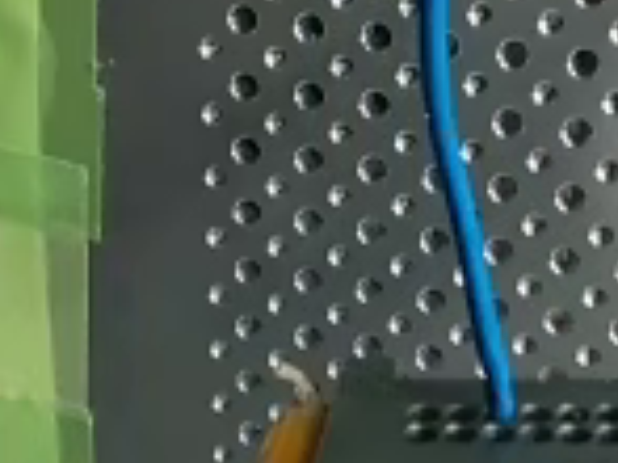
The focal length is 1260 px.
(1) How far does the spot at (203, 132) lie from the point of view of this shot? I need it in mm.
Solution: about 391 mm
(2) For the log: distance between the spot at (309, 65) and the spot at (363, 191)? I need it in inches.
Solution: about 1.6 in
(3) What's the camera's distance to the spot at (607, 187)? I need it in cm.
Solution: about 35.1 cm
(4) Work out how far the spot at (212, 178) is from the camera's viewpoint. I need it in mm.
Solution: about 398 mm
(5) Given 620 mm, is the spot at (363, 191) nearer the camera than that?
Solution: yes
